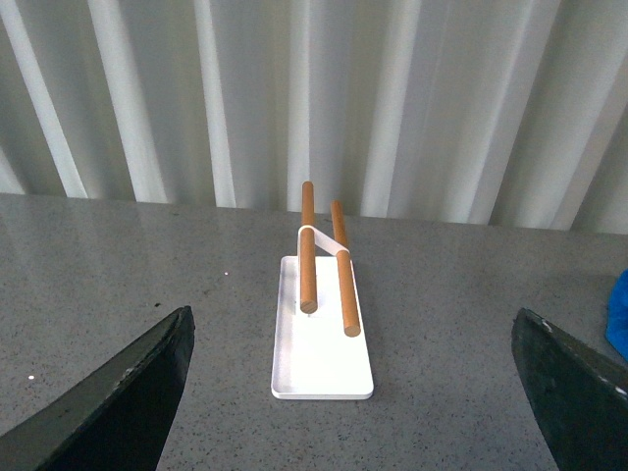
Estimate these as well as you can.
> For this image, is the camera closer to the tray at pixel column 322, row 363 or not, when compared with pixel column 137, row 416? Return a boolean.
false
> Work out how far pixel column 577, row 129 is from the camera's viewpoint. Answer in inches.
24.6 in or so.
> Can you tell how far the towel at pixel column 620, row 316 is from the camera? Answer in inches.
20.0 in or so.
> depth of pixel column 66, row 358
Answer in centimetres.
Approximately 43.0 cm.
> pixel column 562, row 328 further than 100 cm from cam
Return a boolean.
false
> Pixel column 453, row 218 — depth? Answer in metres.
About 0.749 m from the camera.
